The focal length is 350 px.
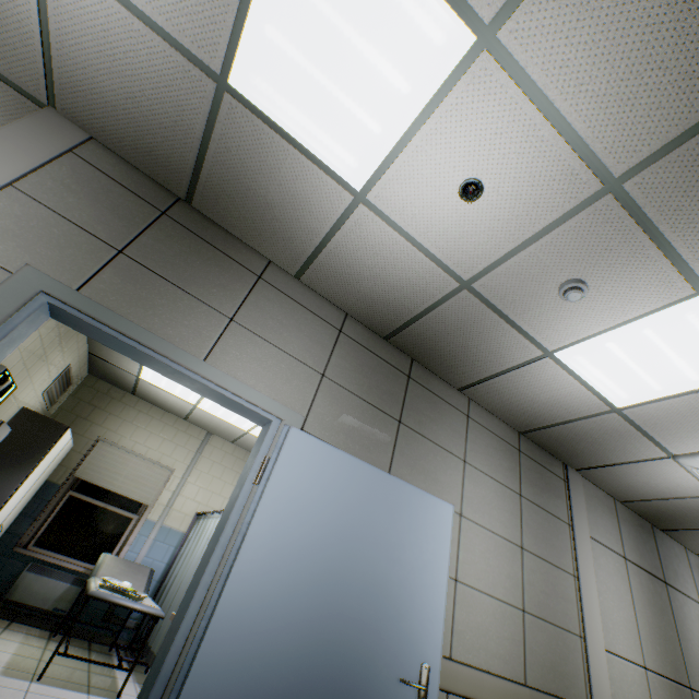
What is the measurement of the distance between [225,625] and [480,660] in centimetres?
199

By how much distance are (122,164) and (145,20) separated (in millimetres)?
987

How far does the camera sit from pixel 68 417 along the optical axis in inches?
228

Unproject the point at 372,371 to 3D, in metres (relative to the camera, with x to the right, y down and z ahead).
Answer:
(0.21, 0.20, 3.11)

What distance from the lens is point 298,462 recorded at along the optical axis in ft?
7.47

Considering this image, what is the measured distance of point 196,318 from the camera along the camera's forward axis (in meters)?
2.41

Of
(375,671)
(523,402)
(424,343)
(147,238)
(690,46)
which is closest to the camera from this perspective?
(690,46)

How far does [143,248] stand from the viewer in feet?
7.88

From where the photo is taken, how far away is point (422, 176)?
2.10 meters

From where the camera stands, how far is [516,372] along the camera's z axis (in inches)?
126

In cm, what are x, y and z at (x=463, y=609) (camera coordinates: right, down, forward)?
(86, 197, 265)

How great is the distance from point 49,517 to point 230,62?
21.6 feet

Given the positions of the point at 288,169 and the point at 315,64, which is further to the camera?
the point at 288,169

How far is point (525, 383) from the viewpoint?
129 inches

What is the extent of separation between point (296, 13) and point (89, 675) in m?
6.02

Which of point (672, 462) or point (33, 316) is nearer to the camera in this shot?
point (33, 316)

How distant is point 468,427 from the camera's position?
3.52m

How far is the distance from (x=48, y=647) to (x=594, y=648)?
19.5ft

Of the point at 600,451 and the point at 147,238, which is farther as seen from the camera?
the point at 600,451

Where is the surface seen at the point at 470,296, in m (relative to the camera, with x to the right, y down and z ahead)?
(0.93, -0.41, 2.68)

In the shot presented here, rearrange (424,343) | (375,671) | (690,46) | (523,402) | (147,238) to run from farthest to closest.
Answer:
(523,402)
(424,343)
(147,238)
(375,671)
(690,46)

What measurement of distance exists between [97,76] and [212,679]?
11.1 ft

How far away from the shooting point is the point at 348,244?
8.57ft
